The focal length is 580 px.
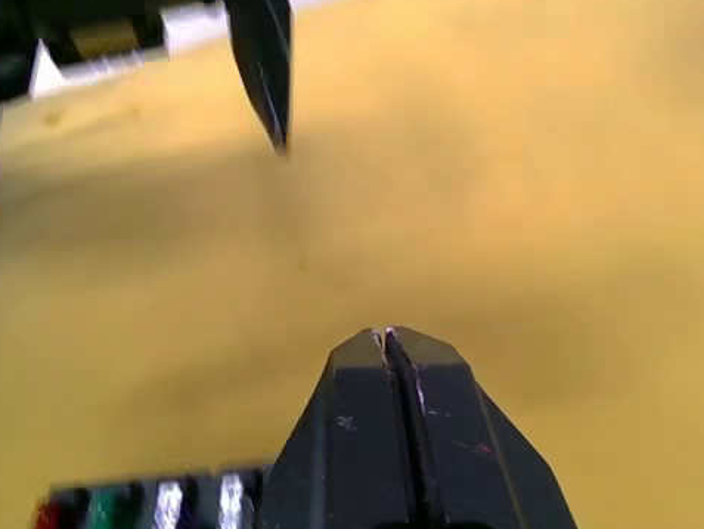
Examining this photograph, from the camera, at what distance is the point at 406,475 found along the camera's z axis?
6.0 cm

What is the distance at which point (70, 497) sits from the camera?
5.52 inches

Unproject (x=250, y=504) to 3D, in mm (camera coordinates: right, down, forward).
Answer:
(-24, 57, 133)

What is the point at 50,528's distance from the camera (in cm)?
13.3

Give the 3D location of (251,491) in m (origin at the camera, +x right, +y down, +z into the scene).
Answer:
(-0.024, 0.055, 0.137)

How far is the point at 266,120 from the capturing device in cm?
14.8

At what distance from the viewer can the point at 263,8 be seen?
0.151 meters

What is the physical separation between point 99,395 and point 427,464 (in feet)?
0.535

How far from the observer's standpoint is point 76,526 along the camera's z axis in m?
0.136

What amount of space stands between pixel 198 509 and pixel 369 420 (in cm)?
9.3

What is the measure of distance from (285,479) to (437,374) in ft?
0.076

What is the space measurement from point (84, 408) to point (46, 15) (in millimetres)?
122

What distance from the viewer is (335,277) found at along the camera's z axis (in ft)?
0.690

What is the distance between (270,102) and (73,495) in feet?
0.366

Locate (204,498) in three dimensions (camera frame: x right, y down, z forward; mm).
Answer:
(-37, 58, 139)

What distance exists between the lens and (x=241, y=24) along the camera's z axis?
15.2 cm

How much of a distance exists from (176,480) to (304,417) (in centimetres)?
8.6

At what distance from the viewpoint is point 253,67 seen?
0.150 meters
